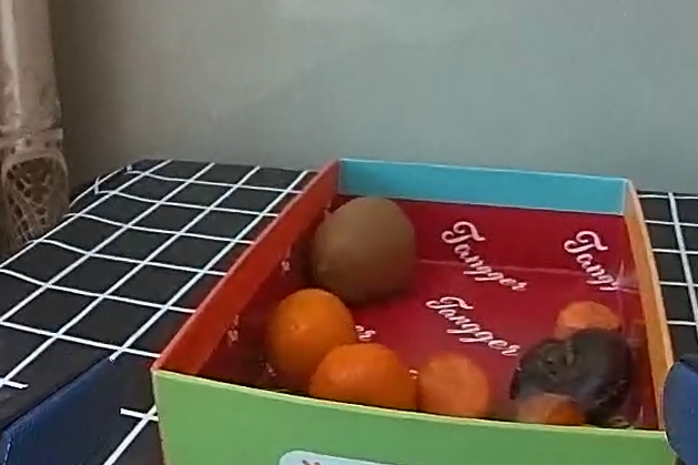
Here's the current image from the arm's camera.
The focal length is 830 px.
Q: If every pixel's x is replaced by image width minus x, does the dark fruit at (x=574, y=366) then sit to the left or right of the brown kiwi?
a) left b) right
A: a
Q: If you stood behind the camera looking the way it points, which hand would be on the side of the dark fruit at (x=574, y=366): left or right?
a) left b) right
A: b
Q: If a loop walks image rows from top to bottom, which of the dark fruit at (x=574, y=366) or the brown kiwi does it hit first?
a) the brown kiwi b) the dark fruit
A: a
